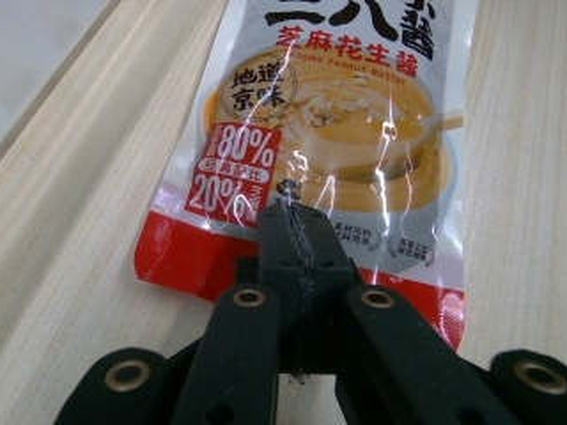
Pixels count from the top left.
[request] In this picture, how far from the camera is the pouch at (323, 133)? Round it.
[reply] 11 cm.
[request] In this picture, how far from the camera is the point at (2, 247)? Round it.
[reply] 10 cm.
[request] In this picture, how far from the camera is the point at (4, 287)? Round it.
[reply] 10 cm.
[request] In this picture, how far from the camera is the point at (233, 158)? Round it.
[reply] 11 cm.
